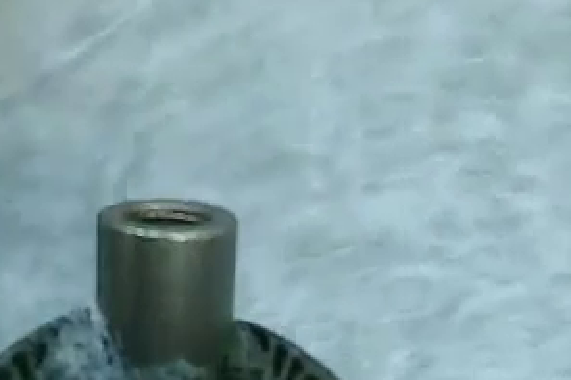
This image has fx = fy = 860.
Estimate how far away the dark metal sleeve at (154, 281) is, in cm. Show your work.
Actual size ≈ 1.7 cm
Opposite edges: (96, 279), (233, 286)
Apparent size = sqrt((233 - 96)^2 + (286 - 279)^2) = 137 px
Depth = focal length * actual size / apparent size = 860 * 1.7 / 137 = 10.7 cm
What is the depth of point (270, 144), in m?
0.17
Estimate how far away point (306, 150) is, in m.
0.17
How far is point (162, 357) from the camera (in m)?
0.11
